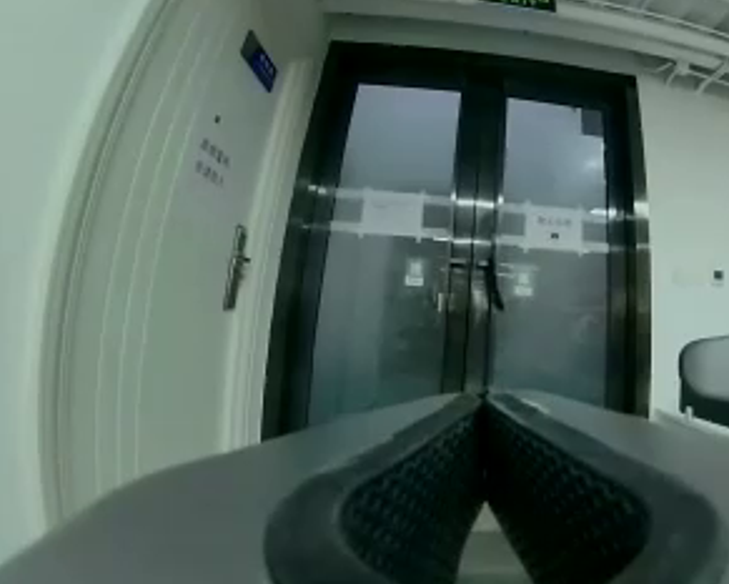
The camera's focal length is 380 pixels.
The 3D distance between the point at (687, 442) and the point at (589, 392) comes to 2.01m.
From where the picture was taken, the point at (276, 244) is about 1.80m away.
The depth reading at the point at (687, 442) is 0.06m.
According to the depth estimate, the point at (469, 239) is 1.83m from the camera.
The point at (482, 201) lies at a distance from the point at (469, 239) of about 0.21m.
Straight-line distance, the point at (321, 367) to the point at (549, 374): 1.13m.
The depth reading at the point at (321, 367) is 1.97m.
